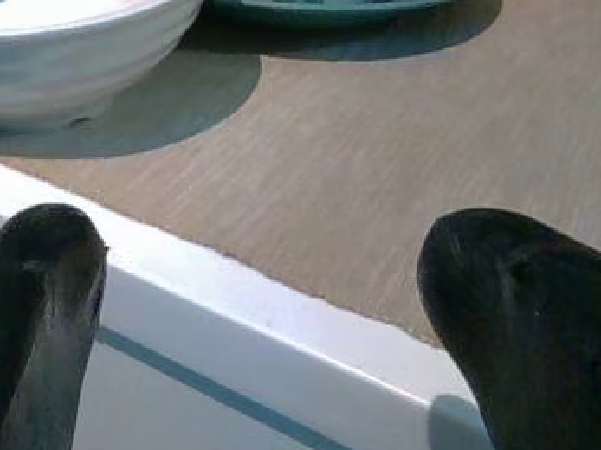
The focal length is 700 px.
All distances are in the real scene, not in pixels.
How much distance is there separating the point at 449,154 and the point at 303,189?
6.3cm

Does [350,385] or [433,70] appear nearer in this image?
[350,385]

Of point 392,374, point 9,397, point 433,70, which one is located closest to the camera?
point 9,397

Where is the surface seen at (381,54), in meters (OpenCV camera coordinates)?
(0.039, -0.084, 0.346)

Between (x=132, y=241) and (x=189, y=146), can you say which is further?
(x=189, y=146)

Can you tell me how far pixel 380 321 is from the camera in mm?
212

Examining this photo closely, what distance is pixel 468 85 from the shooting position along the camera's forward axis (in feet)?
1.075

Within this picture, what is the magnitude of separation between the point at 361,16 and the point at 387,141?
71 mm

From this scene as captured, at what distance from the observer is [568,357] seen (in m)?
0.075

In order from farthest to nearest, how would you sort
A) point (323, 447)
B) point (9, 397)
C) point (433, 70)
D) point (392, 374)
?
1. point (433, 70)
2. point (323, 447)
3. point (392, 374)
4. point (9, 397)

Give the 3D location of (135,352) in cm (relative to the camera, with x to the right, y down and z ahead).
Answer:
(-6.2, 4.7, 26.0)

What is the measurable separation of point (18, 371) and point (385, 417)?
146 millimetres

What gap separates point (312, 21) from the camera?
12.92 inches

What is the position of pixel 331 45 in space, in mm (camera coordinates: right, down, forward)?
(15, -89, 348)

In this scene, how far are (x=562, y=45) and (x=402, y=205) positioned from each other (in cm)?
16.9

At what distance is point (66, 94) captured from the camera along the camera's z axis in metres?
0.250

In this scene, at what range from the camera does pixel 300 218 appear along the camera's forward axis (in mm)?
245

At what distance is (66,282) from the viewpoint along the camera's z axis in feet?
0.282

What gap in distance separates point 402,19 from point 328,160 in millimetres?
142

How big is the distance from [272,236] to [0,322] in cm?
16.9

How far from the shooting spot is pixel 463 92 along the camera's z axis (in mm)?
323

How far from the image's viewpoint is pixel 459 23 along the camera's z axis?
1.245ft

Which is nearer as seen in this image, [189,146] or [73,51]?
[73,51]
